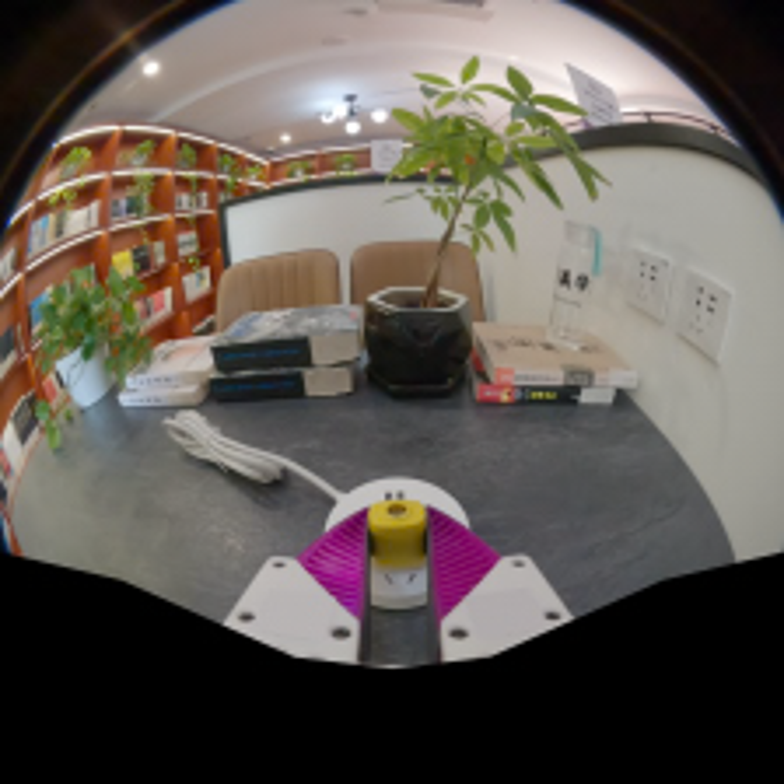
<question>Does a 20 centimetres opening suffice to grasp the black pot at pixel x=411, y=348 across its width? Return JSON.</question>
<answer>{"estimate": true}</answer>
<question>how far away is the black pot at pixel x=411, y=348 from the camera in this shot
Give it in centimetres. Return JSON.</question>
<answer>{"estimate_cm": 33.8}</answer>
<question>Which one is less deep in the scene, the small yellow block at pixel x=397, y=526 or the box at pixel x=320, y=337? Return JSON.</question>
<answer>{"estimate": "small yellow block"}</answer>
